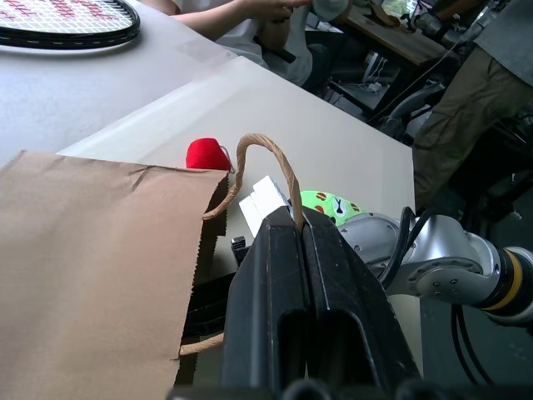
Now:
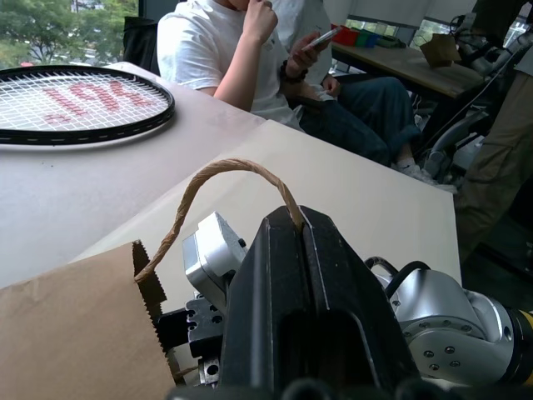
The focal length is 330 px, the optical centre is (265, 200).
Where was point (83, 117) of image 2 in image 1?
[31, 18]
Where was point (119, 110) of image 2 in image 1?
[75, 18]
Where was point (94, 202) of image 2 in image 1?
[50, 111]
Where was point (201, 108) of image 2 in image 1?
[169, 33]
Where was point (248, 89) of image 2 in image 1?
[218, 23]
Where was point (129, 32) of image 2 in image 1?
out of view
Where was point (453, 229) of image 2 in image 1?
[411, 180]
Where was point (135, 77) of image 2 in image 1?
out of view
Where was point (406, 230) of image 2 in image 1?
[371, 176]
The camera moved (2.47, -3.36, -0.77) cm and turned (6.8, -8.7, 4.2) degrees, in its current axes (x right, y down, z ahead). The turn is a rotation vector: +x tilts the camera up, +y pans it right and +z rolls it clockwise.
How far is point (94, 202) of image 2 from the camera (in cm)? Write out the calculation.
In image 1: (50, 111)
Lens distortion: small
Corrected for the turn = (50, 111) rotated by (-6.8, 8.7, -4.2) degrees = (115, 170)
Shift in y = 170 − 202 = -32 px
Pixels from centre = 170 − 200 = -30 px
Depth = (focal length × move down − pixels from centre × move ahead) / shift = (330 × (-3.36) − (-30) × (-0.77)) / (-32) = (-1108.8 − 23.1) / (-32) = -1131.9 / (-32) = 35.4 cm
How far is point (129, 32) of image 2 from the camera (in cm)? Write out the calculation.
In image 1: out of view, so can't triangulate
Depth by eye ≈ 81.8 cm
